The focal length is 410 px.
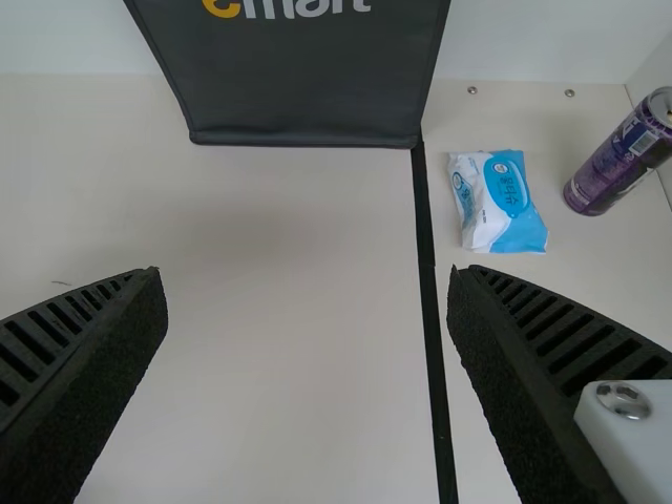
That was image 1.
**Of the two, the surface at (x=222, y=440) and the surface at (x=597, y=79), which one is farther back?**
The surface at (x=597, y=79)

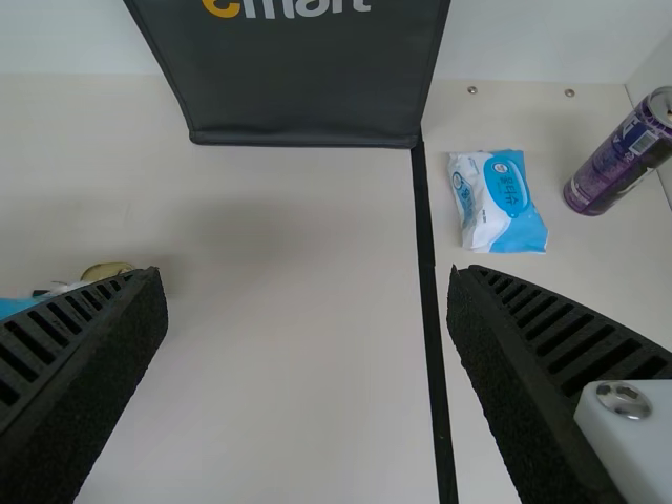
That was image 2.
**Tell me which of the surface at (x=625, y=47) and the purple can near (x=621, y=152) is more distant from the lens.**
The surface at (x=625, y=47)

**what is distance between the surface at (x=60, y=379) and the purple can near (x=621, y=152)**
About 49.7 cm

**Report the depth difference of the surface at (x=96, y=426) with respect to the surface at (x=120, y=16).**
About -43.9 cm

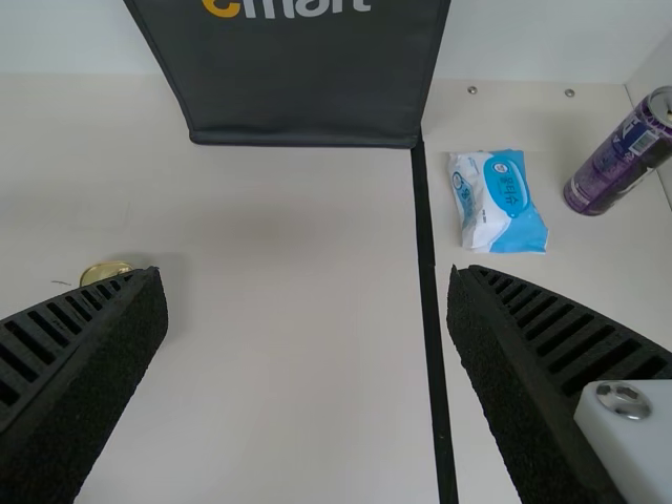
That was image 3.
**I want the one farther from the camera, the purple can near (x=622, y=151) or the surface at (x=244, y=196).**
The surface at (x=244, y=196)

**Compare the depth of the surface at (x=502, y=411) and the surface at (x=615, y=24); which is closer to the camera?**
The surface at (x=502, y=411)

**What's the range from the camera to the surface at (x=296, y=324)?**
About 44.0 cm

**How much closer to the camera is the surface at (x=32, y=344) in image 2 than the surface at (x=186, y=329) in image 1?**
35.7 cm

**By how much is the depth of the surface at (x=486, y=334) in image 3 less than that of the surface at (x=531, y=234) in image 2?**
35.4 cm

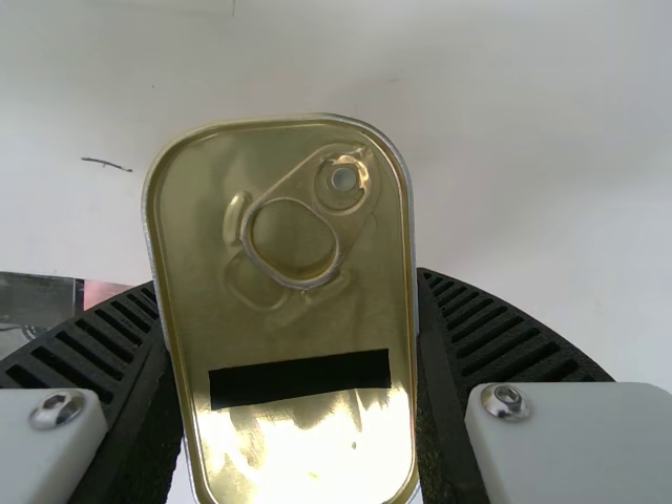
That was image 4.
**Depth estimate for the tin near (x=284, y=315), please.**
About 8.7 cm

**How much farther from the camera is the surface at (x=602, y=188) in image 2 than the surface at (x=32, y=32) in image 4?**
27.6 cm

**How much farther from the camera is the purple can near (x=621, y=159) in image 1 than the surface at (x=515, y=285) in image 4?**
21.7 cm

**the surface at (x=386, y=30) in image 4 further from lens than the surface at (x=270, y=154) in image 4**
Yes

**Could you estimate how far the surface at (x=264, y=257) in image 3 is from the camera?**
About 47.3 cm

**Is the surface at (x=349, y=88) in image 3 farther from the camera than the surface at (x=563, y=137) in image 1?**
No

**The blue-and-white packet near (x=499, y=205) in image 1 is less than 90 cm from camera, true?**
Yes

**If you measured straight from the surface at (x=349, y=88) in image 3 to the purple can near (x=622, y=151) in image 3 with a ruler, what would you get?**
About 29.2 cm

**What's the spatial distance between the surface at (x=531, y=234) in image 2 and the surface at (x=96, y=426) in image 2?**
About 45.0 cm

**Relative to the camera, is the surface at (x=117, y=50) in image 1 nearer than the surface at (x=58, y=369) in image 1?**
No

